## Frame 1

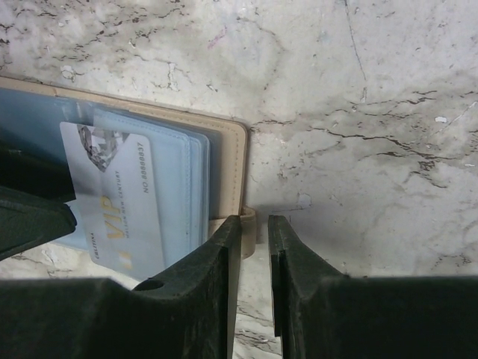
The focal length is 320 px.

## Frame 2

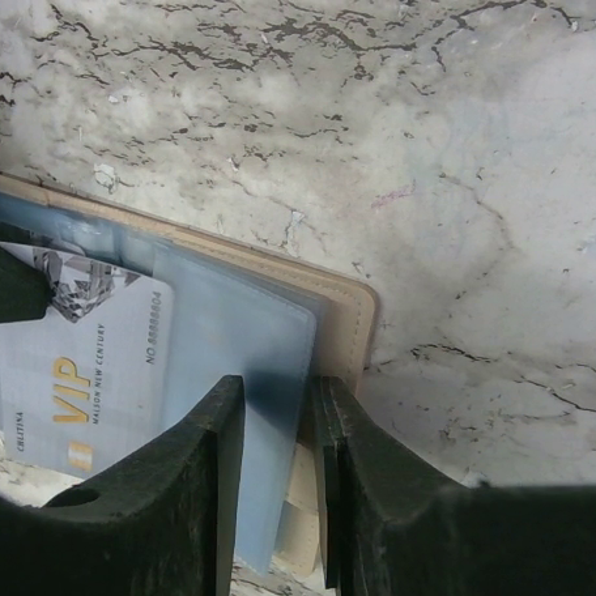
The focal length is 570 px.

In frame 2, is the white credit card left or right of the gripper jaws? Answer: Left.
